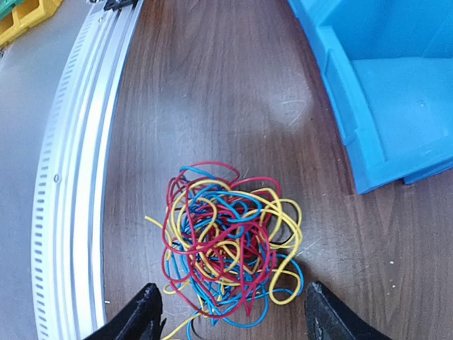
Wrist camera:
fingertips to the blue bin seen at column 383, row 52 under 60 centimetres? Yes.
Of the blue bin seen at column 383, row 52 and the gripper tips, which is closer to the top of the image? The blue bin seen at column 383, row 52.
